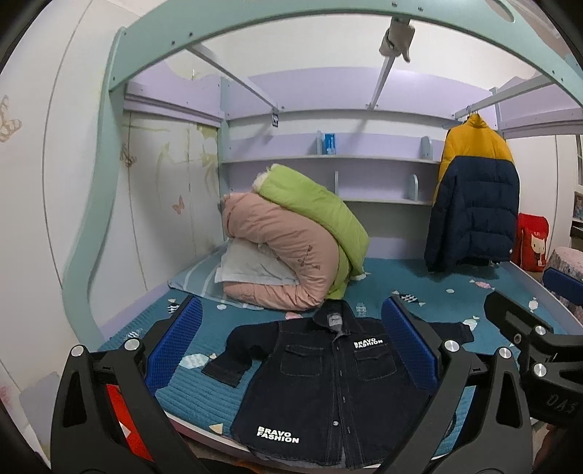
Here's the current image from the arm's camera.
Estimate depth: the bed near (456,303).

79.1 centimetres.

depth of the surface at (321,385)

50.1 centimetres.

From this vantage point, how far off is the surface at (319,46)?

104.8 centimetres.

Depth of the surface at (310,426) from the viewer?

37.8 centimetres.

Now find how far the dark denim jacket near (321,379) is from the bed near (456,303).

73.1 centimetres.

